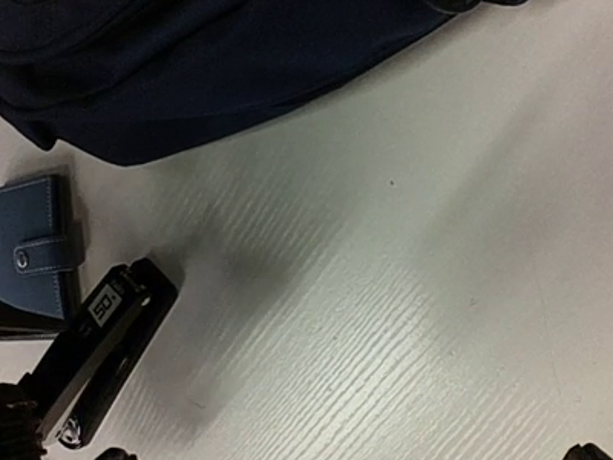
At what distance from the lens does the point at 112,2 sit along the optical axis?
15.0 centimetres

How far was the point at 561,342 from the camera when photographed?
21.8cm

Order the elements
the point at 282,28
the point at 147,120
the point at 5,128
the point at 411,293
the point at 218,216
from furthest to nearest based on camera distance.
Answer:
1. the point at 5,128
2. the point at 218,216
3. the point at 411,293
4. the point at 147,120
5. the point at 282,28

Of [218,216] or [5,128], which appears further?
[5,128]

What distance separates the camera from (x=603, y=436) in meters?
0.209

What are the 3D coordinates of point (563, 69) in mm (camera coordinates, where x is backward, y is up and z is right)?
(-217, 74, 118)

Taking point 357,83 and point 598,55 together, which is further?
point 357,83

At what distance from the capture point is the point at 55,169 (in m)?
0.325

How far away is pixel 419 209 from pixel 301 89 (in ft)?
0.265

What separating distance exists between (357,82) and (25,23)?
0.156 m

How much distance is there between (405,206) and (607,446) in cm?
15.4

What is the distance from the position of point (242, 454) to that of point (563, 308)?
18.6 cm

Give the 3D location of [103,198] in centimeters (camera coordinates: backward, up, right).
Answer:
(-31.0, 1.9, -12.5)

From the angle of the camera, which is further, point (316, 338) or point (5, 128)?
point (5, 128)

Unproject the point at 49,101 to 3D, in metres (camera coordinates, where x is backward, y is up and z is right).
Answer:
(-0.180, 0.047, -0.098)

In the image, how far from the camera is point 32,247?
0.309 m

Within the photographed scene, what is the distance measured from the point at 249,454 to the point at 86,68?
21.3 cm

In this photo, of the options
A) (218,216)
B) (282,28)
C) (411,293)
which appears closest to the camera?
(282,28)

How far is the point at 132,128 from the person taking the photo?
212 mm

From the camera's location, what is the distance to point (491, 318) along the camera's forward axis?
23.0 centimetres

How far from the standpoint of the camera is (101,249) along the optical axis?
1.017 feet

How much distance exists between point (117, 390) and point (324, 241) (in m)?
0.157

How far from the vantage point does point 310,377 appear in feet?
0.857
